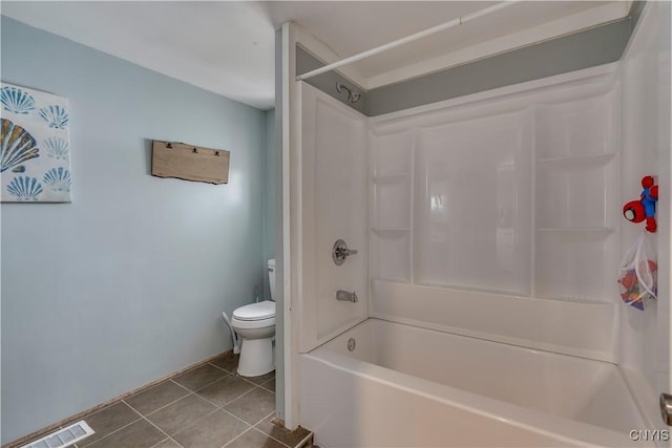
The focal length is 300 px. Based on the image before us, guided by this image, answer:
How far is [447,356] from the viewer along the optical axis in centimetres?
193

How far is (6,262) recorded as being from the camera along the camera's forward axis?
1563 mm

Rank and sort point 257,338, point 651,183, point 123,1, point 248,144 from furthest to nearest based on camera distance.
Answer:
1. point 248,144
2. point 257,338
3. point 123,1
4. point 651,183

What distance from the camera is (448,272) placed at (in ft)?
6.61

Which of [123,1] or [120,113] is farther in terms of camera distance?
[120,113]

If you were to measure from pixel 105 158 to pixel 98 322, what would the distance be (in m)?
1.05

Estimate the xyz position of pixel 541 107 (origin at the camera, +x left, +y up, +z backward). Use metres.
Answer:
(-1.17, 0.66, -1.70)

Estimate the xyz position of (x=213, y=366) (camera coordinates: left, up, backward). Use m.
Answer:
(1.00, -1.17, -2.44)

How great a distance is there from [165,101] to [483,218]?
2395mm

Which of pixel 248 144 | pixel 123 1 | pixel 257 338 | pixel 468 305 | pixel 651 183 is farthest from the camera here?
pixel 248 144

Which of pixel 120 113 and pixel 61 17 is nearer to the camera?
pixel 61 17

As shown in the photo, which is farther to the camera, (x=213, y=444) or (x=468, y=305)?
(x=468, y=305)

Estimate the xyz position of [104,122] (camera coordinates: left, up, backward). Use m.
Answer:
(1.48, 0.65, -1.91)

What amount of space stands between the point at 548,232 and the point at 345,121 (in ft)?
4.64

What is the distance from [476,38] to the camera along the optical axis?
1.77 meters

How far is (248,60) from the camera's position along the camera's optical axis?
2.02 metres

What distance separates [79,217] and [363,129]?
1942 millimetres

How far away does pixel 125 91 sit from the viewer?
6.57 ft

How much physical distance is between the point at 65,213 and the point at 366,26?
206 cm

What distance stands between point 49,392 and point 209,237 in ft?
4.32

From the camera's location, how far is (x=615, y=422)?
130 centimetres

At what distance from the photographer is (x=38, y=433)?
5.43ft

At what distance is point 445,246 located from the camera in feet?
6.63
